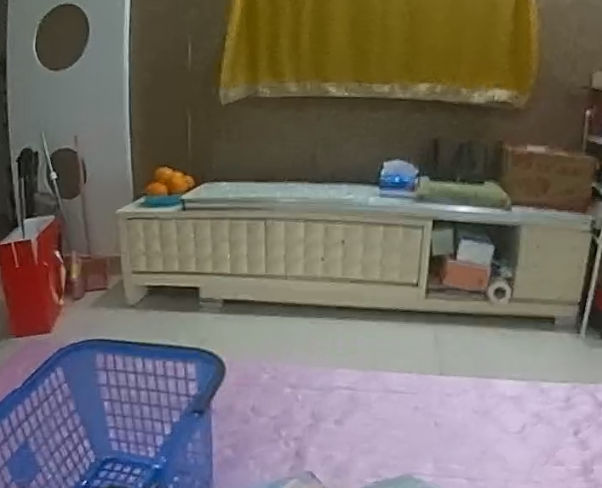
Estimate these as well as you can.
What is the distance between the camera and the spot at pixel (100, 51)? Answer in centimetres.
197.9 centimetres

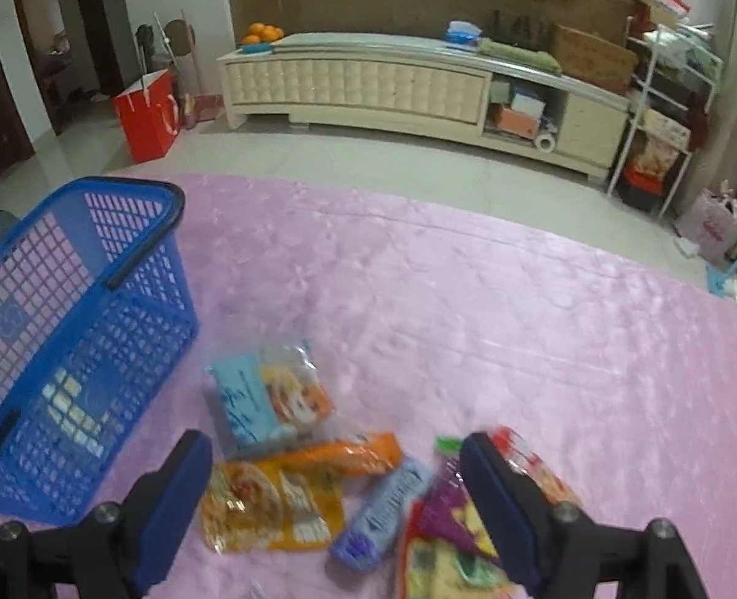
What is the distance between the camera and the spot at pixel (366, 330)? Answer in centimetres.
29.9 centimetres

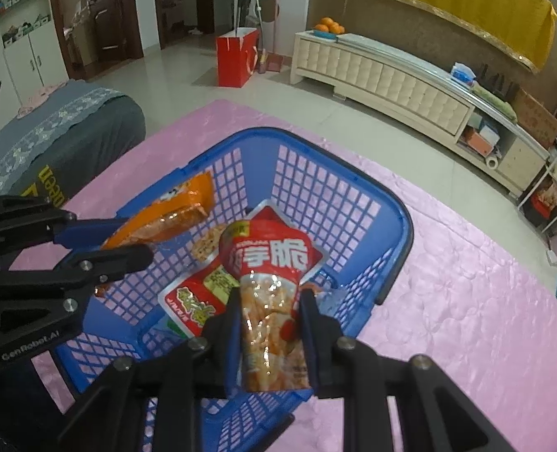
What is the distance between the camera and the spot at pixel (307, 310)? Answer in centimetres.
10.0 centimetres

